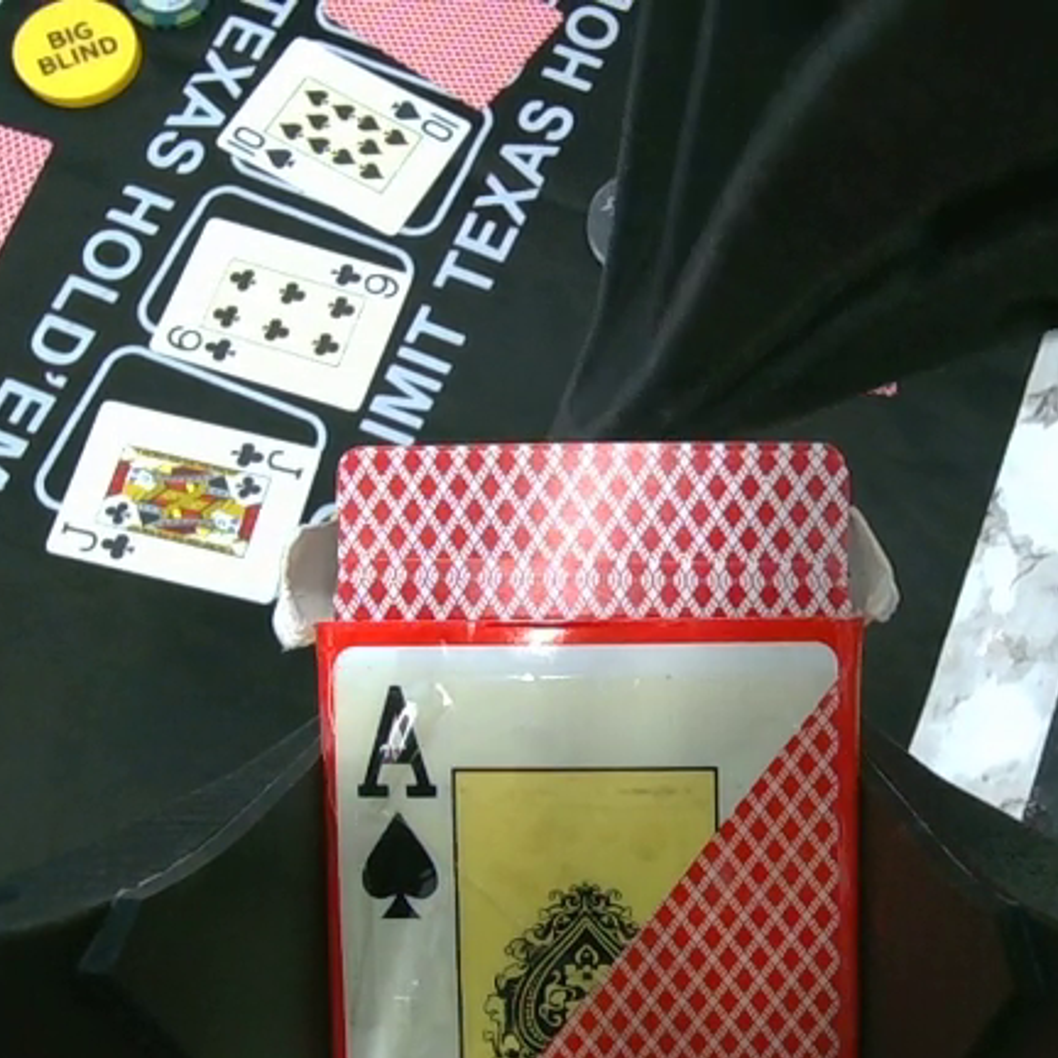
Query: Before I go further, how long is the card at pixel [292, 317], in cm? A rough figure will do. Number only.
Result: 9
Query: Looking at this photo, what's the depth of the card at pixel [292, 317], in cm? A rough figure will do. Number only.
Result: 38
